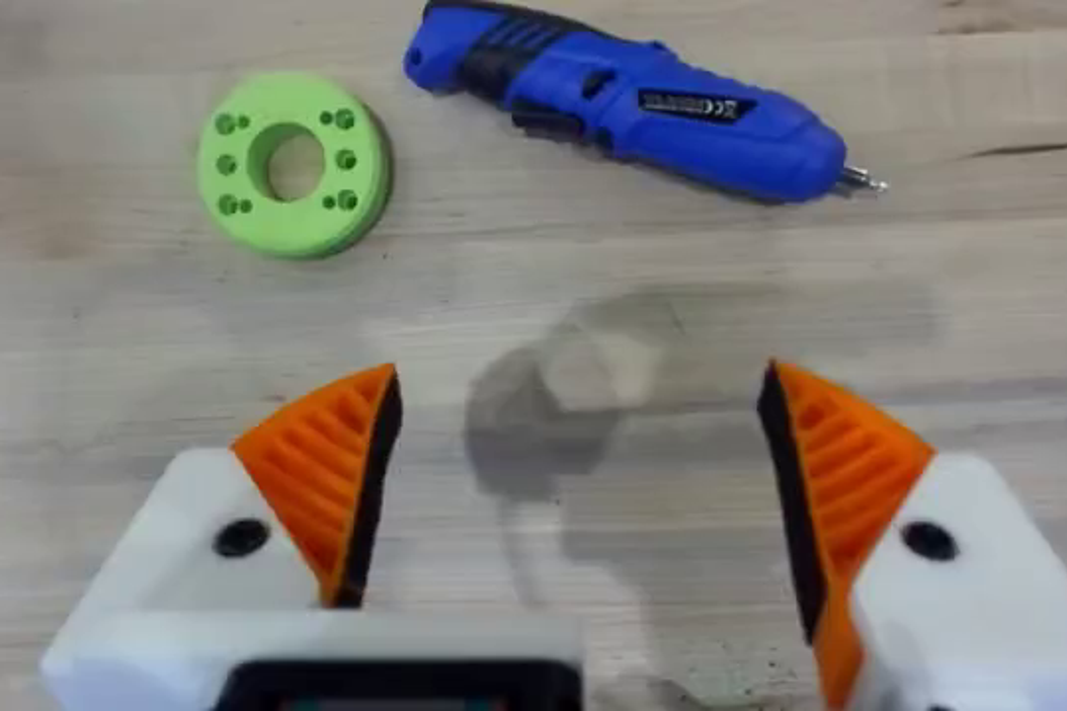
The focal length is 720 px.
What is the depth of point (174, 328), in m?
0.365
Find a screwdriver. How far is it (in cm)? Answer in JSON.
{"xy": [591, 87], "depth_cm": 32.1}
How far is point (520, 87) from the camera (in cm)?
32.7
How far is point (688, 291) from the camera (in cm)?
35.8
